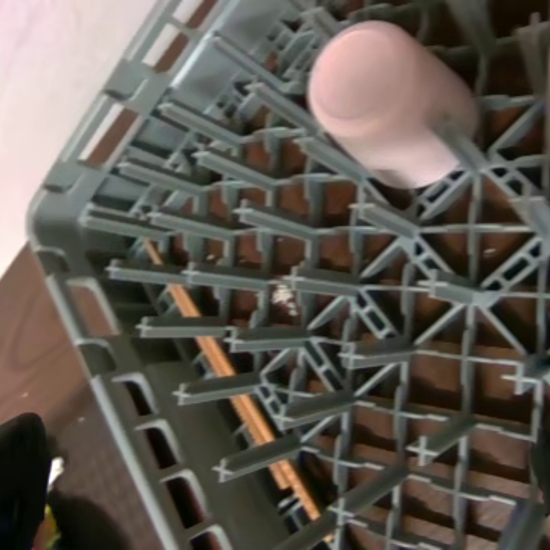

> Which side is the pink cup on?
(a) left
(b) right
(b) right
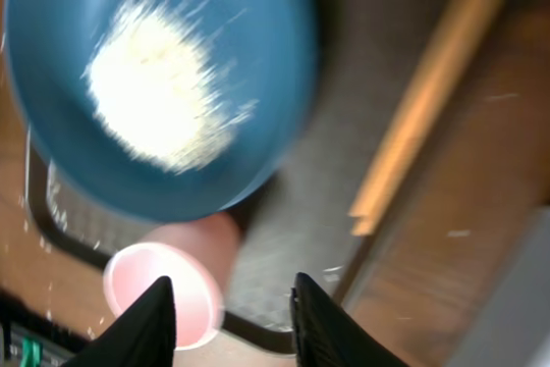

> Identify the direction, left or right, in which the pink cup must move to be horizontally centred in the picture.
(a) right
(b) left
(a) right
